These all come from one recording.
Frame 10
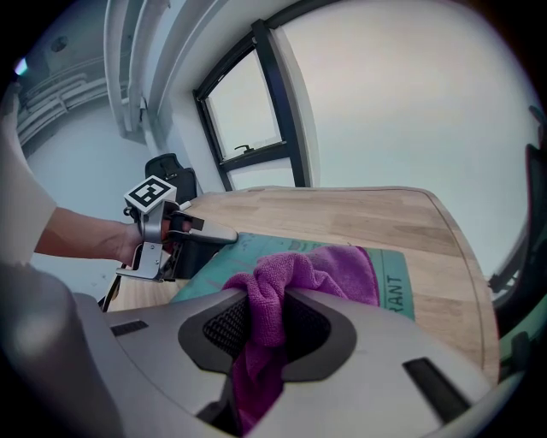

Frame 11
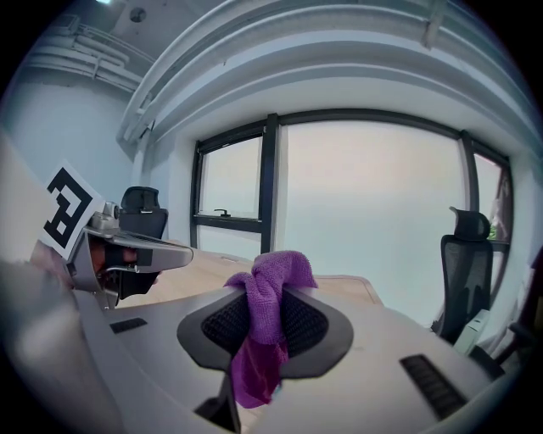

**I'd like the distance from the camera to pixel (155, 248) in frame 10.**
Looks like 5.9 inches.

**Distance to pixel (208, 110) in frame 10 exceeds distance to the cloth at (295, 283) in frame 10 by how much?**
32.8 inches, approximately.

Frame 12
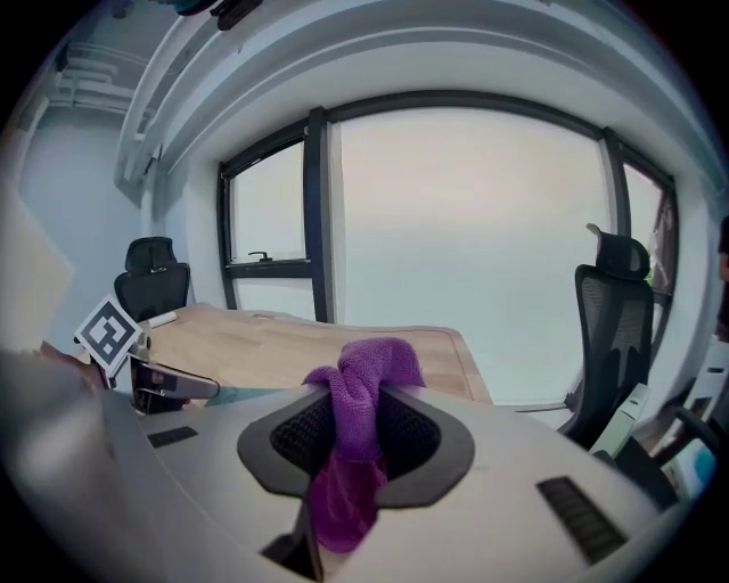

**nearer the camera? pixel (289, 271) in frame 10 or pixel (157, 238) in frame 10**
The nearer one is pixel (289, 271) in frame 10.

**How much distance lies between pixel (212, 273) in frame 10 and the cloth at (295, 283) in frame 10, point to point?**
The distance is about 5.3 inches.

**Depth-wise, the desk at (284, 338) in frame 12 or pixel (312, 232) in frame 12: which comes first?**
The desk at (284, 338) in frame 12 is closest.

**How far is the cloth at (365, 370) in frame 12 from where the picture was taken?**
It's roughly 3.5 inches from the lens.

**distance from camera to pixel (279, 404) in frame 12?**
The depth is 2.5 inches.

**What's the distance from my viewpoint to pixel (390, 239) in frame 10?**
Looks like 6.6 inches.

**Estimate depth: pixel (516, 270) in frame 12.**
It's roughly 24.2 inches from the lens.

